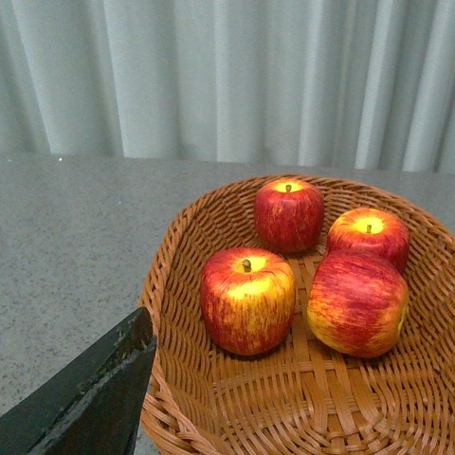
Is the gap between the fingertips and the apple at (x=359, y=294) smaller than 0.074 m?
no

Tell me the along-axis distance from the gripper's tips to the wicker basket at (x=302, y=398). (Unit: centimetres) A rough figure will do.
Approximately 8 cm.

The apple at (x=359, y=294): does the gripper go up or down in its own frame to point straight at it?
Down.

